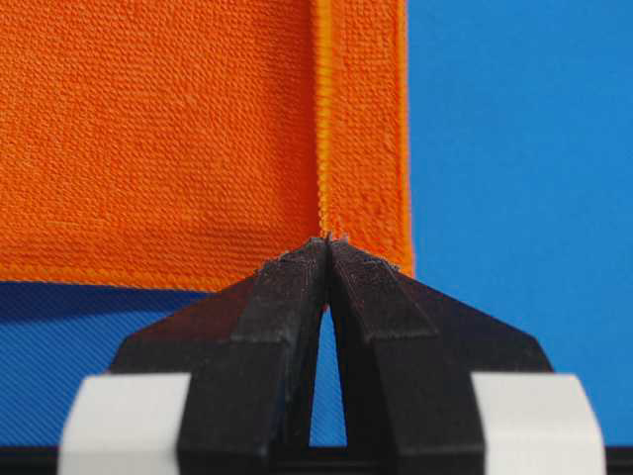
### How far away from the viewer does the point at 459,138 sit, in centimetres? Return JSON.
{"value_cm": 20.2}

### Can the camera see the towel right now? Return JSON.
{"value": true}

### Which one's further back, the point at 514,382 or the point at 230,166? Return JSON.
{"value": "point at 230,166"}

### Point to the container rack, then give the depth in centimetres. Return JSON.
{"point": null, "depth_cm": null}

